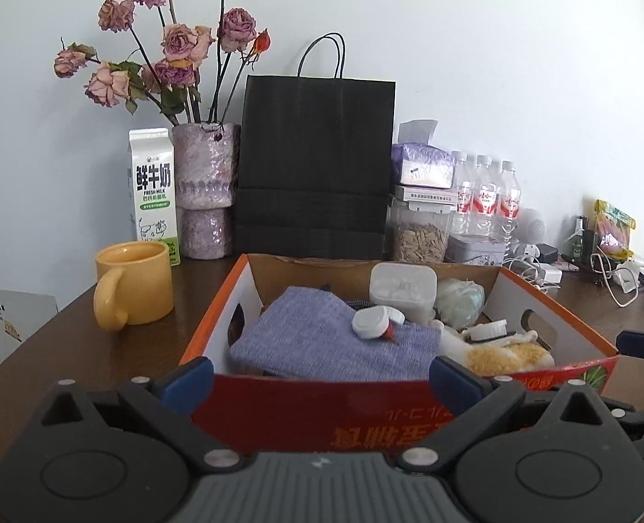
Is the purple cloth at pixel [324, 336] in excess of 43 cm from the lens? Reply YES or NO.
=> NO
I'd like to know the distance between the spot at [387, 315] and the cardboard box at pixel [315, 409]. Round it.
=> It comes to 10 cm.
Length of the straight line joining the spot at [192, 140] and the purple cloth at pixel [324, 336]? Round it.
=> Around 43 cm, point to point.
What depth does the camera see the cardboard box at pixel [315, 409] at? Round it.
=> The camera is 18 cm from the cardboard box at pixel [315, 409].
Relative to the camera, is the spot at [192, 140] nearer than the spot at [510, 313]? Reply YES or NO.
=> NO
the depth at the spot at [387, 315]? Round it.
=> That's 25 cm.
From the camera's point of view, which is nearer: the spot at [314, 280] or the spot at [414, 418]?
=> Looks like the spot at [414, 418].
